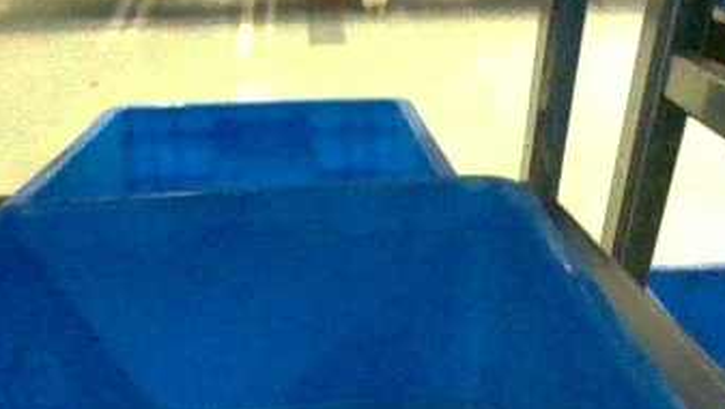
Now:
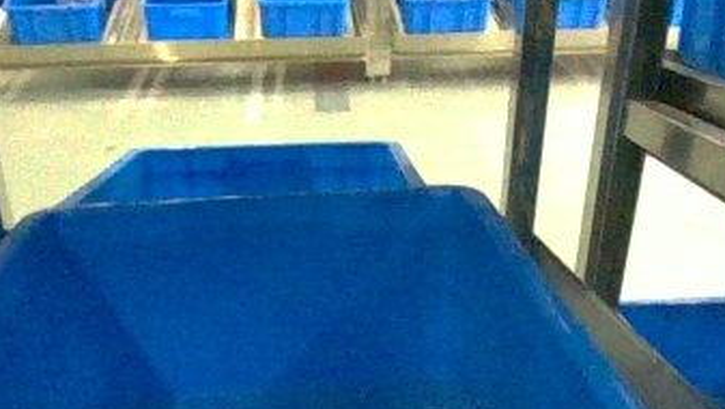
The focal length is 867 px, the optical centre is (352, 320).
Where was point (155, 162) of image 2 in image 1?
[138, 122]
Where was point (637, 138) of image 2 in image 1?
[677, 97]
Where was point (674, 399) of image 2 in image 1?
out of view
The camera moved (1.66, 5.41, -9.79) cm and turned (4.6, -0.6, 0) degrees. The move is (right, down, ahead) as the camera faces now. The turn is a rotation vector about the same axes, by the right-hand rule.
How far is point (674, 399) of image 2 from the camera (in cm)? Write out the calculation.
Same point in image 1: out of view, so can't triangulate
Depth ≈ 61.4 cm
